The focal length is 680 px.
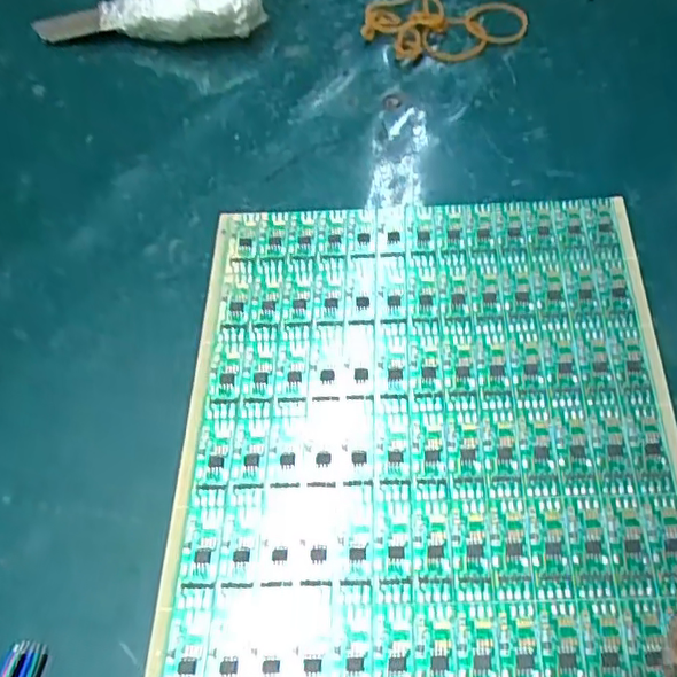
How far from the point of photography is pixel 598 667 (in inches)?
6.96

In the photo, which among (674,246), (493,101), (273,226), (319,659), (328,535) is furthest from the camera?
(493,101)

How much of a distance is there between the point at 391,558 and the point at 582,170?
0.186 metres

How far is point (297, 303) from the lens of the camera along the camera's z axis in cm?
26.6

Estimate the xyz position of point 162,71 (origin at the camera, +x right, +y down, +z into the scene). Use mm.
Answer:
(-86, -131, 365)

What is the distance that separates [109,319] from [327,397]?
3.72 inches

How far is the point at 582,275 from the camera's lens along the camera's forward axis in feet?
0.847

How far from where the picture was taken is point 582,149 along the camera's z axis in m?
0.300

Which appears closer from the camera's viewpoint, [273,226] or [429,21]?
[273,226]

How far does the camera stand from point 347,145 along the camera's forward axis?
31.9 centimetres

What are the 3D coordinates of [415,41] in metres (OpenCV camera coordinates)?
(0.039, -0.147, 0.353)

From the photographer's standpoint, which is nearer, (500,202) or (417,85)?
(500,202)

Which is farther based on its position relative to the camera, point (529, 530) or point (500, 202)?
point (500, 202)

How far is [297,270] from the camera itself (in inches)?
10.88

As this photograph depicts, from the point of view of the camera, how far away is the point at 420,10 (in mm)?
351

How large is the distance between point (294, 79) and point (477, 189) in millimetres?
115

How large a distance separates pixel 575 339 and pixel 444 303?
0.165 feet

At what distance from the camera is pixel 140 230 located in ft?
0.989

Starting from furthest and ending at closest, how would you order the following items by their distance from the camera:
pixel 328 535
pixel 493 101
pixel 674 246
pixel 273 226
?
pixel 493 101, pixel 273 226, pixel 674 246, pixel 328 535

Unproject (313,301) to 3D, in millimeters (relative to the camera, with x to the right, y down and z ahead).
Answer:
(-9, -14, 265)

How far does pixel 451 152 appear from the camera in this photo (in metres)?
0.305

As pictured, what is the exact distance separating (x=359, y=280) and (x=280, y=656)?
0.140m

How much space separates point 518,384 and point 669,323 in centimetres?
6.3
